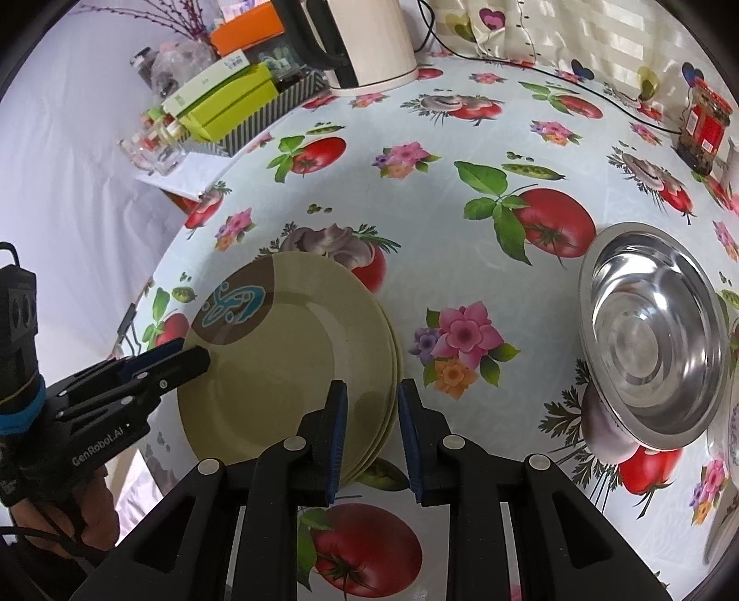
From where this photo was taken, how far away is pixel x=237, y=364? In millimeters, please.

165

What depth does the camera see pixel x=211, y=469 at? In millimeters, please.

61

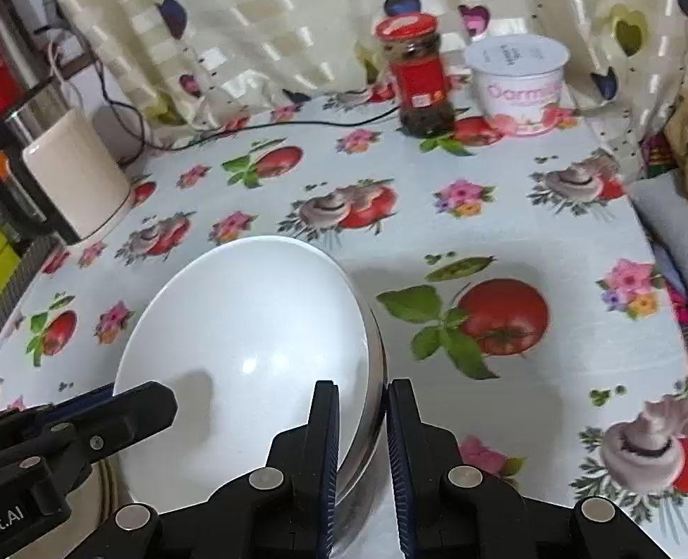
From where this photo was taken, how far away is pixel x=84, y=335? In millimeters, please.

426

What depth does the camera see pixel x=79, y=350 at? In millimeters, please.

413

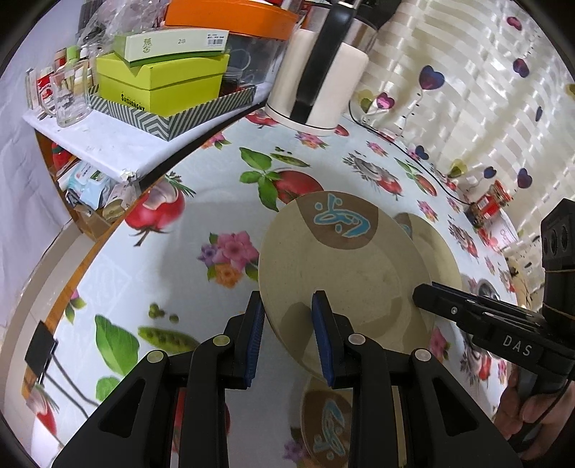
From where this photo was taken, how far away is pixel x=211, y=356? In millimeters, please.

67

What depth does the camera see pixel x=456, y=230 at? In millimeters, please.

356

